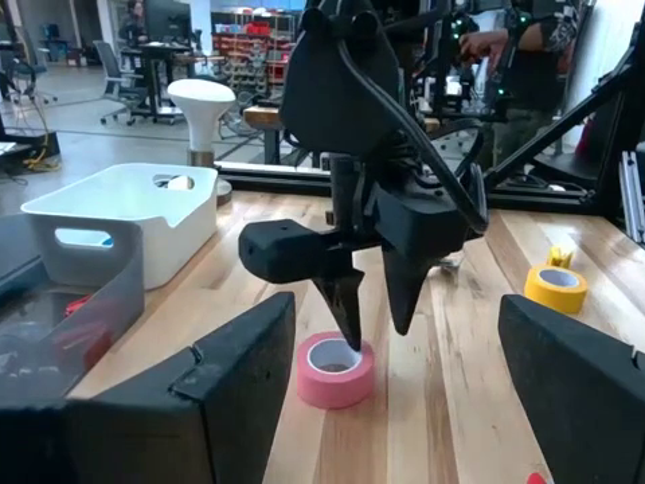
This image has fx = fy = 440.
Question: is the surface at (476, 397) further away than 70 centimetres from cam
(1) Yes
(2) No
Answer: 2

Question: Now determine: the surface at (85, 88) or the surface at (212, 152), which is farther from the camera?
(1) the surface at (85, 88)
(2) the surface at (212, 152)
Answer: 1

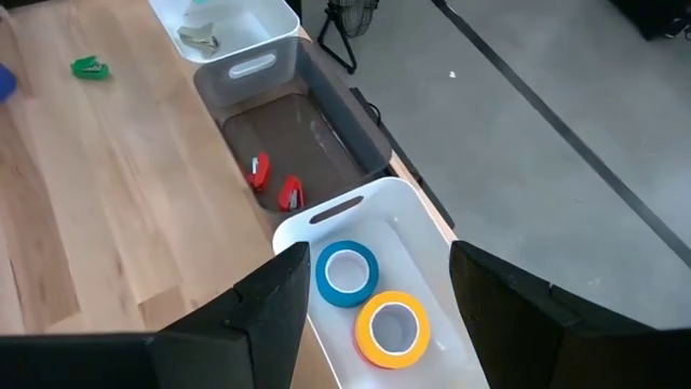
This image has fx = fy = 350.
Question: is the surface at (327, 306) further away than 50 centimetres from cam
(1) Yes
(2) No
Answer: 2

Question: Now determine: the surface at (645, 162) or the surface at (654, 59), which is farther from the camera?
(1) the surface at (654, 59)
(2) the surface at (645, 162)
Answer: 1

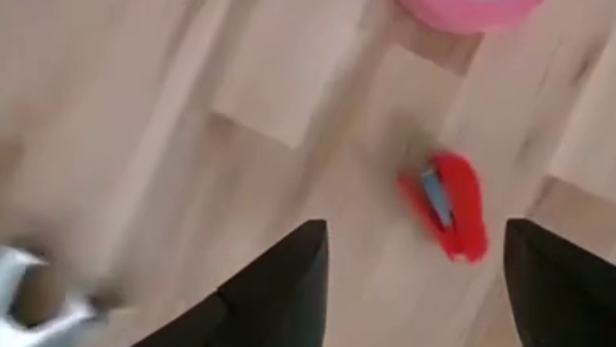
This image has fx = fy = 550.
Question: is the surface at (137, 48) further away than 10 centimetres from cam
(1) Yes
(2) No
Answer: 1

